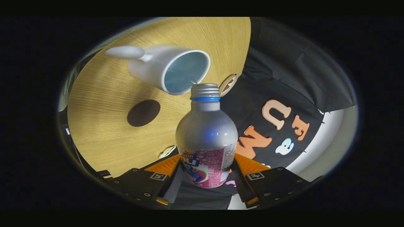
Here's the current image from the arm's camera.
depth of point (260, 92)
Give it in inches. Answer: 31.4 inches
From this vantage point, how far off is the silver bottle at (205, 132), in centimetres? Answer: 8.8 centimetres
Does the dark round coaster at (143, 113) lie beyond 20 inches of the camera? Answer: no
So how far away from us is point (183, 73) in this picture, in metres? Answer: 0.152 metres
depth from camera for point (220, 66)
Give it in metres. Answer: 0.392 metres
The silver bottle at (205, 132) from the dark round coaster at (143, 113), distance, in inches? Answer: 8.1 inches
